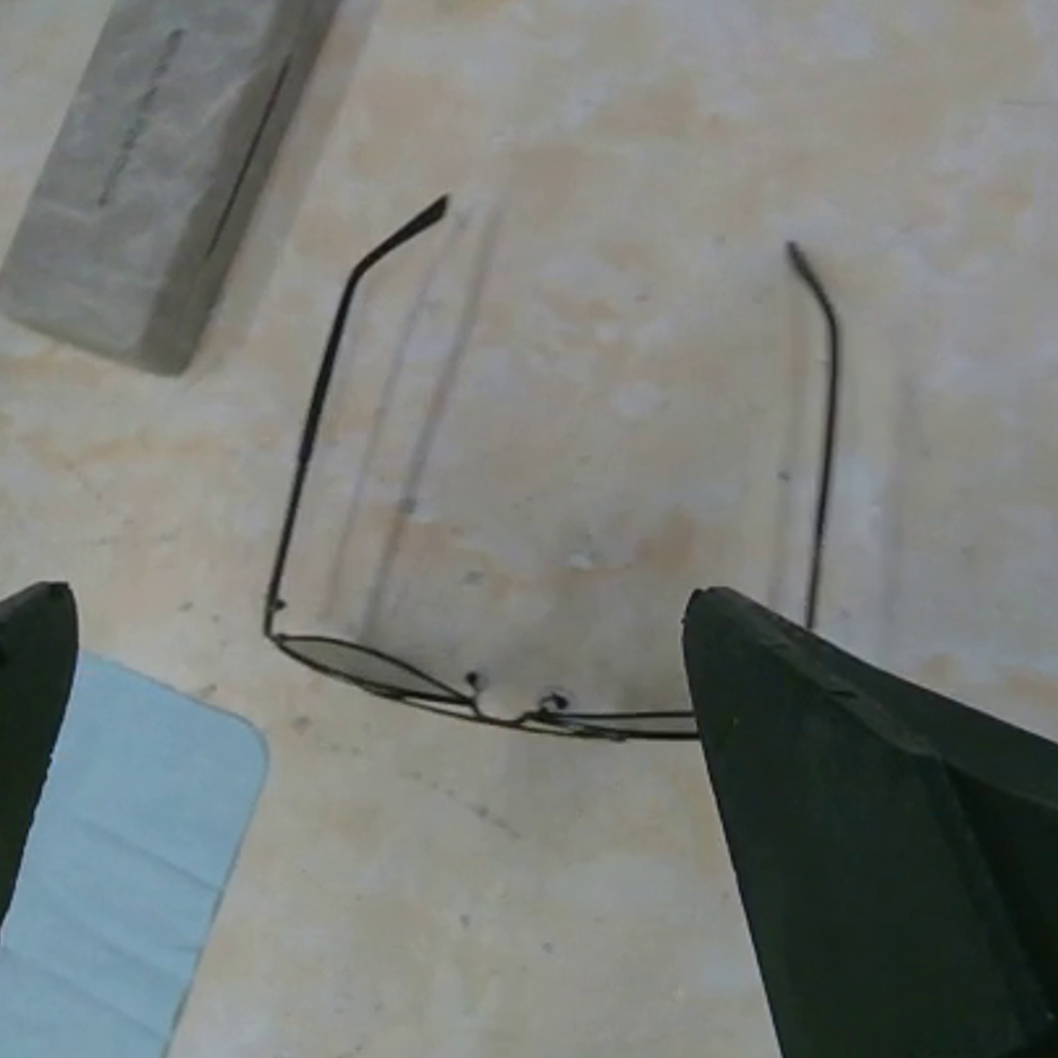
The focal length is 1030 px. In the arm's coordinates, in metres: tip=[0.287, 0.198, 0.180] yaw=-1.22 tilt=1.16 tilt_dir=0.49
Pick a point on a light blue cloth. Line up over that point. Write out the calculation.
Light blue cloth: at (158, 773)
Spot straight below the gripper: (554, 680)
Offset right in the picture ≈ -0.130 m
Offset up in the picture ≈ -0.028 m
Picture right, in the arm's axes = (cos(yaw), sin(yaw)) = (cos(-1.22), sin(-1.22)) = (0.344, -0.939)
Picture up, in the arm's axes = (-sin(yaw), cos(yaw)) = (0.939, 0.344)
Move = offset right × picture right + offset up × picture up = -0.130 × (0.344, -0.939) + (-0.028) × (0.939, 0.344) = (-0.071, 0.112) m
New position = tip + move = (0.287, 0.198) + (-0.071, 0.112) = (0.216, 0.310) m
Length of the move = √((-0.071)² + 0.112²) = 0.133 m
Already lined up (within 0.02 m)? 0.133 ≥ 0.02, so no
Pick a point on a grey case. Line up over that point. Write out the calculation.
Grey case: at (192, 82)
Spot straight below the gripper: (554, 680)
Offset right in the picture ≈ -0.107 m
Offset up in the picture ≈ 0.194 m
Picture right, in the arm's axes = (cos(yaw), sin(yaw)) = (cos(-1.22), sin(-1.22)) = (0.344, -0.939)
Picture up, in the arm's axes = (-sin(yaw), cos(yaw)) = (0.939, 0.344)
Move = offset right × picture right + offset up × picture up = -0.107 × (0.344, -0.939) + 0.194 × (0.939, 0.344) = (0.145, 0.167) m
New position = tip + move = (0.287, 0.198) + (0.145, 0.167) = (0.432, 0.365) m
Length of the move = √(0.145² + 0.167²) = 0.221 m
Already lined up (within 0.02 m)? 0.221 ≥ 0.02, so no
